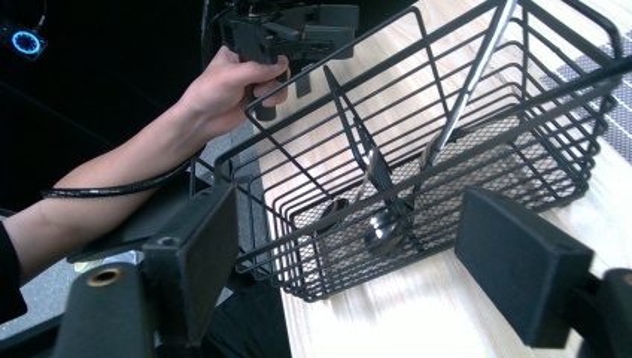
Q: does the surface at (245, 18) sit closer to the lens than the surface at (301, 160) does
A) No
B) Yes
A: B) Yes
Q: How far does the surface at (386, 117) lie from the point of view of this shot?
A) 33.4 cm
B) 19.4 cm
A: A) 33.4 cm
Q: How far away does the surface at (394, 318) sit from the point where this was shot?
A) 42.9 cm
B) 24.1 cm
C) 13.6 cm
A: B) 24.1 cm
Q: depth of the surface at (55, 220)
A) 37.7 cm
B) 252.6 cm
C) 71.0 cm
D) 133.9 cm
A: A) 37.7 cm
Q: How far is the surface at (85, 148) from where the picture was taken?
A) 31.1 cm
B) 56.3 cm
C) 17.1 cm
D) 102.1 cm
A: D) 102.1 cm
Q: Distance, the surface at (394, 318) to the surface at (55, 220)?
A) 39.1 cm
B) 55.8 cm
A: A) 39.1 cm
